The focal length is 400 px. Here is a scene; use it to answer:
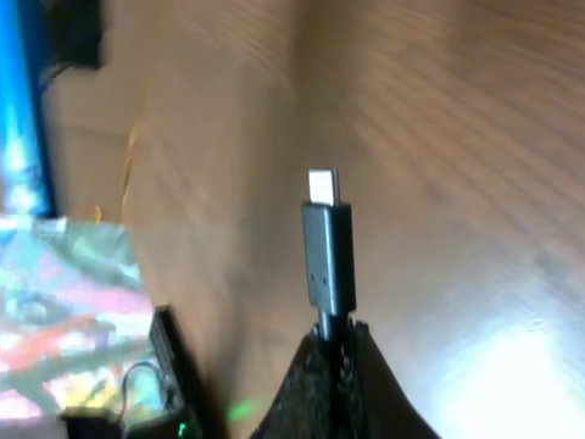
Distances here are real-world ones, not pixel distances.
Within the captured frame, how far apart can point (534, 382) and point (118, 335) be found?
1120 mm

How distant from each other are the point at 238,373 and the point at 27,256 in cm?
66.6

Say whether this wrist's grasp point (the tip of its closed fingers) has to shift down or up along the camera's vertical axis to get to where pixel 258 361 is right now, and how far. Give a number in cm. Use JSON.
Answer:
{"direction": "down", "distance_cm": 11.2}

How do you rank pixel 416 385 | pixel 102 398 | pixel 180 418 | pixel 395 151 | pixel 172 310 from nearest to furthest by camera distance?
pixel 416 385, pixel 395 151, pixel 180 418, pixel 172 310, pixel 102 398

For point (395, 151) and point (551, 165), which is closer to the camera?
point (551, 165)

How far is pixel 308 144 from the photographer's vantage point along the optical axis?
1.165 feet

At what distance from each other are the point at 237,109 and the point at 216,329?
269 millimetres

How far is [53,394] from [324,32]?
120.1 centimetres

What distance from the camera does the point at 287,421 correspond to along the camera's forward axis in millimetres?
61

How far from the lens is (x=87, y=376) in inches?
44.82

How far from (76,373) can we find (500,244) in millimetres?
1211

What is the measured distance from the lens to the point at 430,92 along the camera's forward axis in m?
0.250

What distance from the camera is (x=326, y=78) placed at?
0.339 metres

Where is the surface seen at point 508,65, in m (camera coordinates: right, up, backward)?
(0.120, 0.086, -0.208)

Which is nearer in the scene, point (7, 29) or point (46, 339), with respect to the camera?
point (7, 29)

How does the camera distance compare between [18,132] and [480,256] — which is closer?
[18,132]

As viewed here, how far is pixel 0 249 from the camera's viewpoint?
84.5cm

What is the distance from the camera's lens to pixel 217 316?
495 mm

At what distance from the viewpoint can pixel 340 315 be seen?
0.282ft

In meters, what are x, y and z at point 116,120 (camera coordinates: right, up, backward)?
(-0.346, 0.197, -0.810)

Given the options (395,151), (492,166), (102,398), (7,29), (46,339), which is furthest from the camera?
(102,398)

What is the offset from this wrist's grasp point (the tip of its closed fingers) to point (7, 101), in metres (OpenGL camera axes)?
(-0.096, 0.071, -0.035)

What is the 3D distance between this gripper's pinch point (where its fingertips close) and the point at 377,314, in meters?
0.198

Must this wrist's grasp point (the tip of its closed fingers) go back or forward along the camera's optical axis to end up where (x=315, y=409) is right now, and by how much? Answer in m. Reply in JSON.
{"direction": "back", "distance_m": 0.031}

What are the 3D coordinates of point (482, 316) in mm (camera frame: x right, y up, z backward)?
(108, -55, -217)

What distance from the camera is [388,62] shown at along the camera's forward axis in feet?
0.921

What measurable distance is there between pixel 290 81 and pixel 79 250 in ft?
2.465
